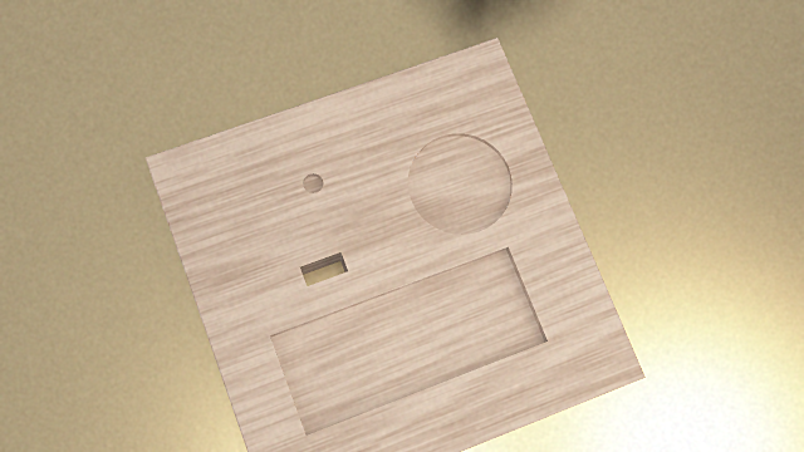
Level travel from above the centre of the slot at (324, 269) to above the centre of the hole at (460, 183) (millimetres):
67
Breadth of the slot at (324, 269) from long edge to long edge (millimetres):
9
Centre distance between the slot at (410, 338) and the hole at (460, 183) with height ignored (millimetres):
69
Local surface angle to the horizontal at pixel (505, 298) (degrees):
0
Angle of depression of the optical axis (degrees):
76
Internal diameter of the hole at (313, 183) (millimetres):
8
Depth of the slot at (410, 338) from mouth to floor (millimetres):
5
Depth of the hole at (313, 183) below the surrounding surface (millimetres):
4
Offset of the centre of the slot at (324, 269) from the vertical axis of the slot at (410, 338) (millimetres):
45
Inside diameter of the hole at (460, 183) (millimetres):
44
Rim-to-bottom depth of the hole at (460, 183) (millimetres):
3
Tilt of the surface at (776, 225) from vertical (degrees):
90
